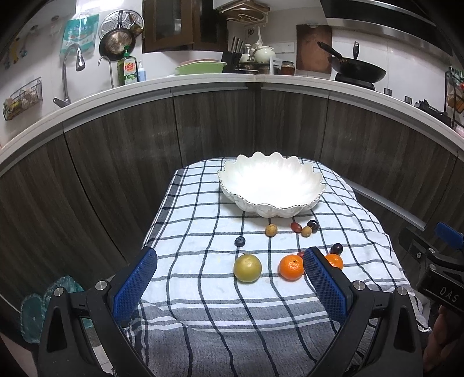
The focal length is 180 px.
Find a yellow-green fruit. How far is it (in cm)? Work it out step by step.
Location: (247, 268)
Edge pixels: (233, 268), (262, 268)
Apparent span = 262 - 233 = 29 px
Physical span ≈ 4.7 cm
Depth = focal length × physical span / apparent span = 180 × 4.7 / 29 = 29.2 cm
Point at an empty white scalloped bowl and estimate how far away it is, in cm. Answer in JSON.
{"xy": [271, 185], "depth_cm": 52.1}
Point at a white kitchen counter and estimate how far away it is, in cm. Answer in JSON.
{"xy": [203, 79], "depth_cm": 56.4}
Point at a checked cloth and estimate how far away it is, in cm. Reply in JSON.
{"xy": [203, 290], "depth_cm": 27.0}
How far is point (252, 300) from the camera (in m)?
0.250
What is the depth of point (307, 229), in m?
0.352
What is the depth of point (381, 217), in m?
0.544
